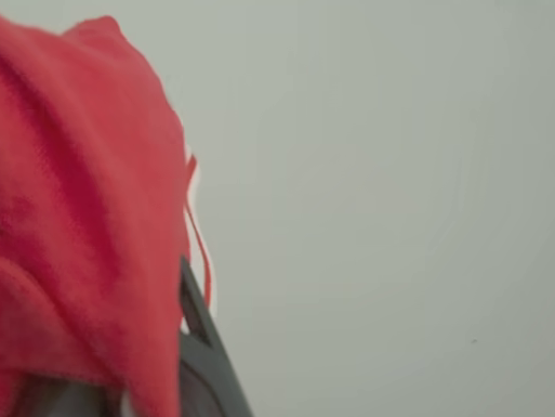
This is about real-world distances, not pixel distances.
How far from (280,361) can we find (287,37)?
245 millimetres

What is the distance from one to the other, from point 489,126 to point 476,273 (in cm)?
12.2

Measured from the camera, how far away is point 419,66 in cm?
39.0

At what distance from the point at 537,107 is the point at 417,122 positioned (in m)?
0.097

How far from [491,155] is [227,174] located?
0.204 m

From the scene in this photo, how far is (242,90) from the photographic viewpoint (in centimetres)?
34.7

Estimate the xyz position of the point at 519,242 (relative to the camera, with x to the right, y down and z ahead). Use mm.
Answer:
(191, 28, 481)

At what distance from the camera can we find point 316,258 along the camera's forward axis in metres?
0.411

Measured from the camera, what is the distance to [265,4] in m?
0.335

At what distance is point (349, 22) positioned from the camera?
0.360 m

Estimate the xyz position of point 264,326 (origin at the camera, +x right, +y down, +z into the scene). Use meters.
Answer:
(-0.011, 0.091, 0.413)

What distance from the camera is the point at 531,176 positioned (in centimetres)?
46.0

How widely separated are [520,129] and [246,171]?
212 mm

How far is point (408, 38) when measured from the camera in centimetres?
38.0

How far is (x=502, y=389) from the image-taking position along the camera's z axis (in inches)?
21.10

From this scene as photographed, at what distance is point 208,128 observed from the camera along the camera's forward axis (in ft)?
1.132

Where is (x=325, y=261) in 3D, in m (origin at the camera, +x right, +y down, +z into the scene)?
(0.033, 0.040, 0.415)
